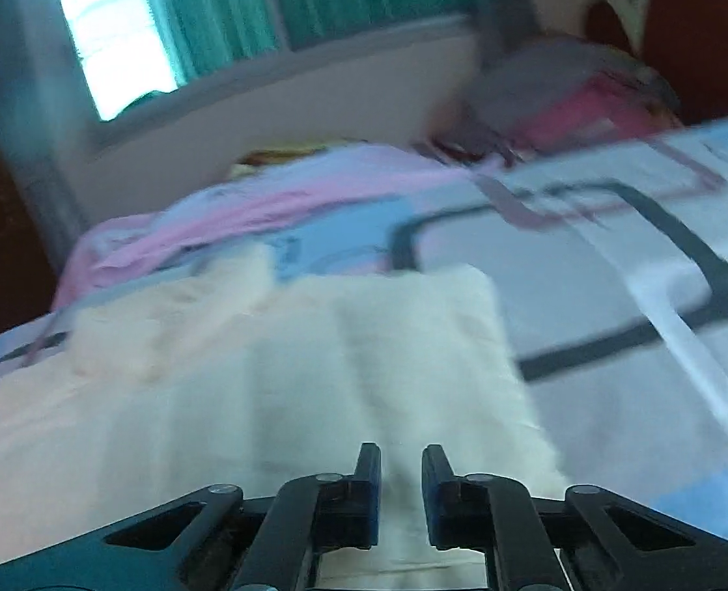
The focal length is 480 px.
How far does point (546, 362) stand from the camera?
26.1 cm

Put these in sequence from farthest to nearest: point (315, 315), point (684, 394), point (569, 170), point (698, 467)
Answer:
point (569, 170), point (315, 315), point (684, 394), point (698, 467)

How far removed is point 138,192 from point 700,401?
6.312 ft

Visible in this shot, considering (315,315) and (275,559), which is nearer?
(275,559)

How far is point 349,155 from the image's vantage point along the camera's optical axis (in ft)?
2.646

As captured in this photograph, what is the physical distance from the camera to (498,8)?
1491mm

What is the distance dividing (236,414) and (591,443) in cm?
18.7

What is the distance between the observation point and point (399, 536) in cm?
16.9

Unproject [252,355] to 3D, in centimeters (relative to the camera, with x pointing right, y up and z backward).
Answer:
(-7.1, -3.7, -30.0)

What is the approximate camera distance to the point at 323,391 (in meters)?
0.250

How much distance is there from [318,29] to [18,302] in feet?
5.612

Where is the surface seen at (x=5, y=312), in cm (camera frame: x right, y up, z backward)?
(-167.4, -3.2, -180.9)

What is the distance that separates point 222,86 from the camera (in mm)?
1635

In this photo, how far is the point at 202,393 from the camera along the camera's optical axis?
28.8 cm

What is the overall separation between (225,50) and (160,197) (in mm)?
615

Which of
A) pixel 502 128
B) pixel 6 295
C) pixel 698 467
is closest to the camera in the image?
pixel 698 467

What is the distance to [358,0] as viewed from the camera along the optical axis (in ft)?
5.141

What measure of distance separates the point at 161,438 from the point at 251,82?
5.422 feet

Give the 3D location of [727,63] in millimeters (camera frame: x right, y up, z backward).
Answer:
(899, 630, -878)

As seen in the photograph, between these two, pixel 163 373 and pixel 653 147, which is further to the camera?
pixel 653 147

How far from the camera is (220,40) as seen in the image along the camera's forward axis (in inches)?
63.17

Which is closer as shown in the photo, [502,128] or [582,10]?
[502,128]

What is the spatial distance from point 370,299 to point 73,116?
1.871m
